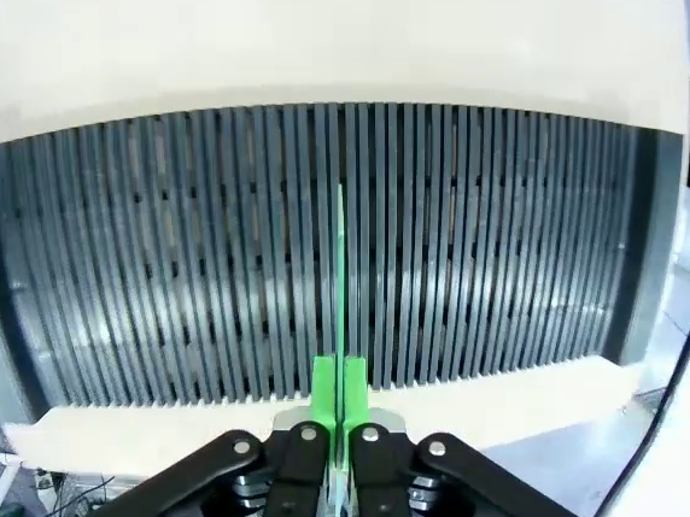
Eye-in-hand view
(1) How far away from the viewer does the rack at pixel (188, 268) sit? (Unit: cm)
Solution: around 23.0 centimeters
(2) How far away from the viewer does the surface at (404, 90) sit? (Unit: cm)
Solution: around 23.7 centimeters
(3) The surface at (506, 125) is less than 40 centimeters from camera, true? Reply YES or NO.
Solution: YES
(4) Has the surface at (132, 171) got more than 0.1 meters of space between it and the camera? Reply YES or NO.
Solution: YES
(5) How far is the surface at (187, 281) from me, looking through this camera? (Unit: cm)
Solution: around 23.0 centimeters
